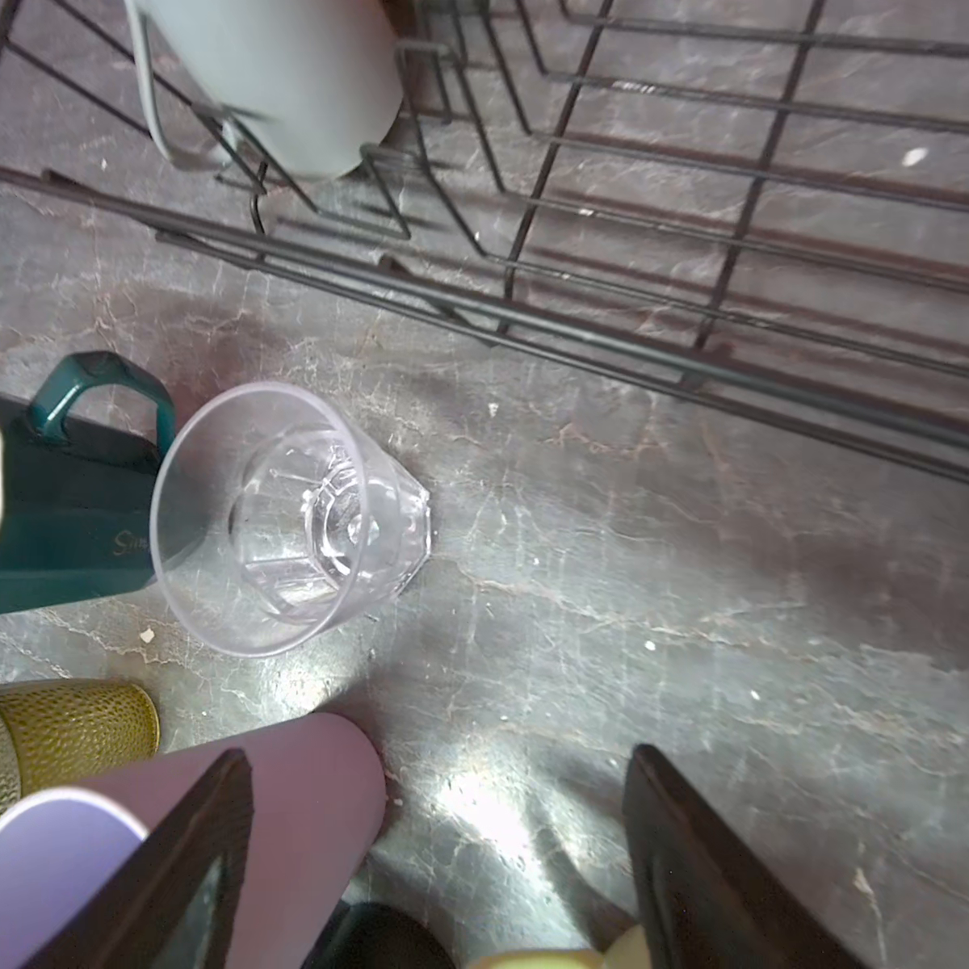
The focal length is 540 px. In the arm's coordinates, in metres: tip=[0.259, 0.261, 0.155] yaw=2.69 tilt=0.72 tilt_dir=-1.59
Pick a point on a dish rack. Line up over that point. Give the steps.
Dish rack: pixel (620, 199)
Spot straight below the gripper: (551, 666)
Error right in the image ≈ 0.037 m
Error up in the image ≈ 0.187 m
Image right, in the arm's axes = (cos(yaw), sin(yaw)) = (cos(2.69), sin(2.69)) = (-0.900, 0.436)
Image up, in the arm's axes = (-sin(yaw), cos(yaw)) = (-0.436, -0.900)
Move = error right · image right + error up · image up = 0.037 · (-0.900, 0.436) + 0.187 · (-0.436, -0.900) = (-0.115, -0.152) m
Target = tip + move = (0.259, 0.261) + (-0.115, -0.152) = (0.144, 0.109) m
Distance to move = √((-0.115)² + (-0.152)²) = 0.191 m
Lined up before the move (within 0.02 m)? 0.191 ≥ 0.02, so no
